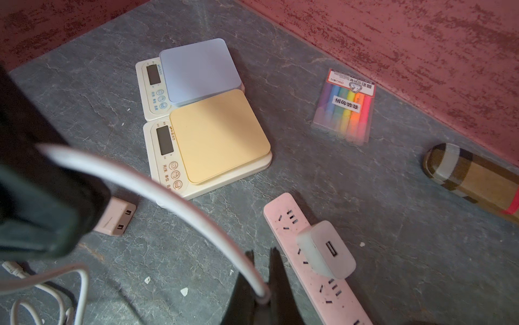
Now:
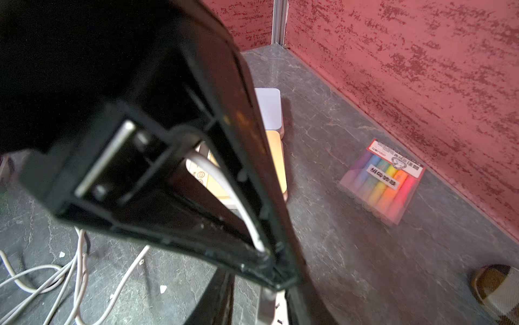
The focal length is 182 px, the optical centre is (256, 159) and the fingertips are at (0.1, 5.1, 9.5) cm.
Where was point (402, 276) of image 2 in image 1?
[379, 181]
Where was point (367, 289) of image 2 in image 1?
[358, 203]
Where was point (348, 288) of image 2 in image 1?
[344, 209]
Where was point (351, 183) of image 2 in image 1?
[322, 119]
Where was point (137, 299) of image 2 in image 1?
[162, 315]
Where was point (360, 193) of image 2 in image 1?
[332, 126]
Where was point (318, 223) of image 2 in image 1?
[305, 166]
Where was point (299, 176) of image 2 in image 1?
[274, 129]
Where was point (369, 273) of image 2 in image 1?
[356, 190]
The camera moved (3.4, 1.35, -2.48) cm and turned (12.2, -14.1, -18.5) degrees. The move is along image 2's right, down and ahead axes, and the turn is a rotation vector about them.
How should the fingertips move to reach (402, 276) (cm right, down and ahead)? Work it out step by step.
In image 1: (379, 181)
Lens distortion: small
With the camera's turn undone = (379, 181) rotated by (-12.2, 14.1, 18.5) degrees = (448, 293)
Parallax in x = 448 − 402 = 46 px
Pixels from centre = 448 − 256 = 192 px
Depth = (focal length × move right − pixels from centre × move ahead) ÷ parallax = (182 × 3.4 − 192 × (-2.48)) ÷ 46 = (618.8 − (-476.16)) ÷ 46 = 1094.96 ÷ 46 = 23.8 cm
Right of the camera ≈ 19.2 cm
Down from the camera ≈ 14.3 cm
Offset = (right, down, depth) − fingertips = (19.2, 14.3, 23.8) − (0.1, 5.1, 9.5) = (19.1, 9.2, 14.3) cm
Between the fingers? no
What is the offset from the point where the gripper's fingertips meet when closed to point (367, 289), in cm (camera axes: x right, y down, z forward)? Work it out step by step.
In image 1: (358, 203)
Lens distortion: small
With the camera's turn undone = (358, 203) rotated by (-12.2, 14.1, 18.5) degrees = (409, 310)
Parallax in x = 409 − 367 = 42 px
Pixels from centre = 409 − 256 = 153 px
Depth = (focal length × move right − pixels from centre × move ahead) ÷ parallax = (182 × 3.4 − 153 × (-2.48)) ÷ 42 = (618.8 − (-379.44)) ÷ 42 = 998.24 ÷ 42 = 23.8 cm
Right of the camera ≈ 14.5 cm
Down from the camera ≈ 15.9 cm
Offset = (right, down, depth) − fingertips = (14.5, 15.9, 23.8) − (0.1, 5.1, 9.5) = (14.4, 10.8, 14.3) cm
Between the fingers? no
